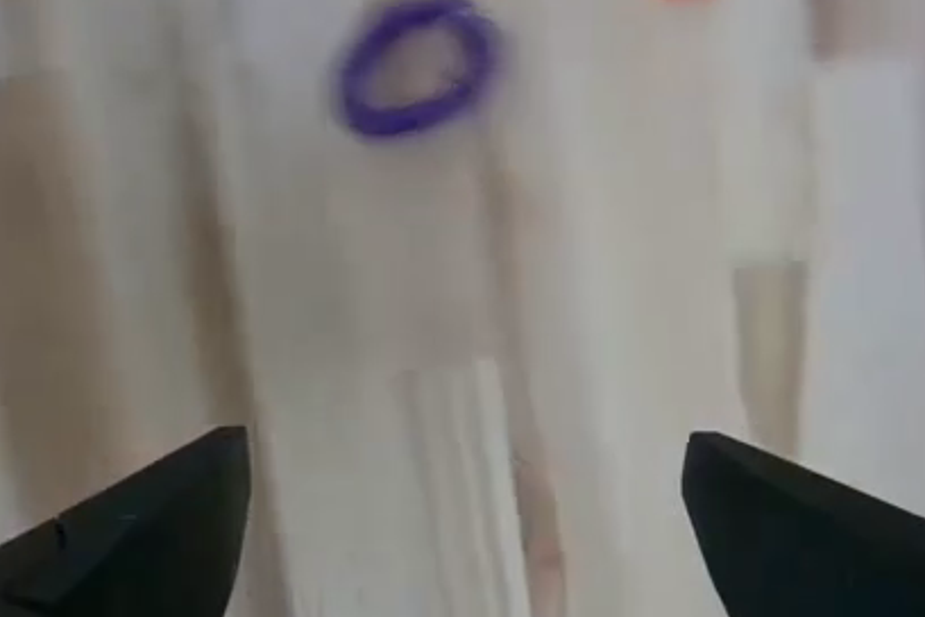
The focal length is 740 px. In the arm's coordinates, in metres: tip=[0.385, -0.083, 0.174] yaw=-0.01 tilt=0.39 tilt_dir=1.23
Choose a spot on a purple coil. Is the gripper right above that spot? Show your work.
Purple coil: at (440, 10)
Where the gripper would land: (376, 408)
Error right in the picture: about 0.021 m
Error up in the picture: about 0.138 m
Picture right, in the arm's axes = (cos(yaw), sin(yaw)) = (cos(-0.01), sin(-0.01)) = (1.000, -0.010)
Picture up, in the arm's axes = (-sin(yaw), cos(yaw)) = (0.010, 1.000)
Move = error right * picture right + error up * picture up = 0.021 * (1.000, -0.010) + 0.138 * (0.010, 1.000) = (0.022, 0.138) m
Target = tip + move = (0.385, -0.083) + (0.022, 0.138) = (0.407, 0.055) m
Distance to move = sqrt(0.022^2 + 0.138^2) = 0.140 m
Lined up (within 0.02 m)? 0.140 >= 0.02, so no
